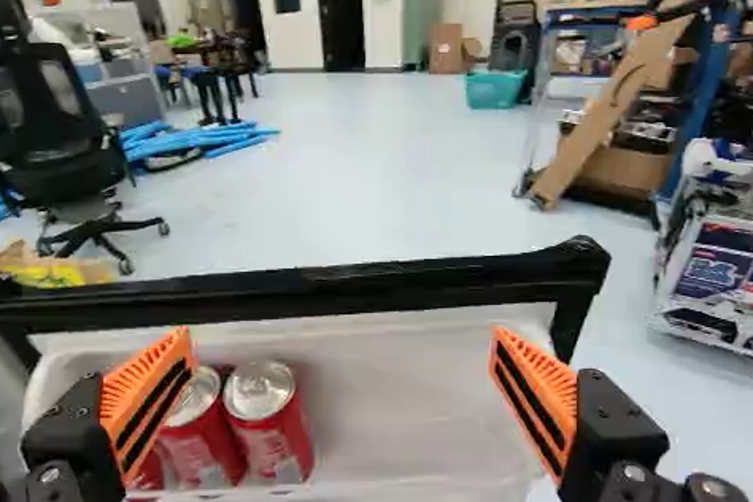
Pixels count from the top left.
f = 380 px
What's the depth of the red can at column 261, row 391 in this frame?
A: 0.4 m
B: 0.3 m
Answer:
B
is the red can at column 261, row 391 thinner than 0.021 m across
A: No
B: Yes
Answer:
A
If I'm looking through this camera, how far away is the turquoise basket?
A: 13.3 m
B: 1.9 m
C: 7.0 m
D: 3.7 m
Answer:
D
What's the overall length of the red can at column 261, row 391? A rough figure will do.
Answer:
0.1 m
